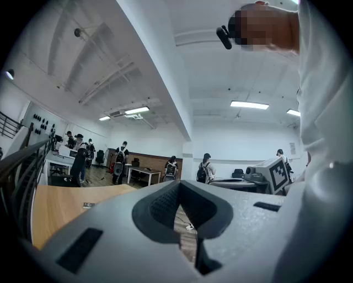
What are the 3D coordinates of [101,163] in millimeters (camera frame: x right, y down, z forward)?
(-5111, 1636, 4337)

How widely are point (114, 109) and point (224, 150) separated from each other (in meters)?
5.689

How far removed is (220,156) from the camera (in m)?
3.096

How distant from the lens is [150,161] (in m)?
3.882

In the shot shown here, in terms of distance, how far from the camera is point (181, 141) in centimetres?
373.1

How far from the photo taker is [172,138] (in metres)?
3.869

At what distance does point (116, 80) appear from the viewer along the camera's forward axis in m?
2.115

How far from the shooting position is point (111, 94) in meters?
2.709

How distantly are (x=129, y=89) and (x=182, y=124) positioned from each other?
243.5cm

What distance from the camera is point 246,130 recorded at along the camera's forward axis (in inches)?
118.96

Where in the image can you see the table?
(55, 208)

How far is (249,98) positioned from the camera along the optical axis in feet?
7.021

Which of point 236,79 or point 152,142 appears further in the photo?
point 152,142

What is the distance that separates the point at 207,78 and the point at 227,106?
4.408 ft

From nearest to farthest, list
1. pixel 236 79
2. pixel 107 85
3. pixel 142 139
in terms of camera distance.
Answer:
pixel 236 79
pixel 107 85
pixel 142 139

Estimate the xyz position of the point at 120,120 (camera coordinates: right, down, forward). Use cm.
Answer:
(-358.5, -116.1, 450.1)

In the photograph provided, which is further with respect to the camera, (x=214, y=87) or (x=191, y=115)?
(x=191, y=115)

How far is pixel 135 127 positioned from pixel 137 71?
3332mm
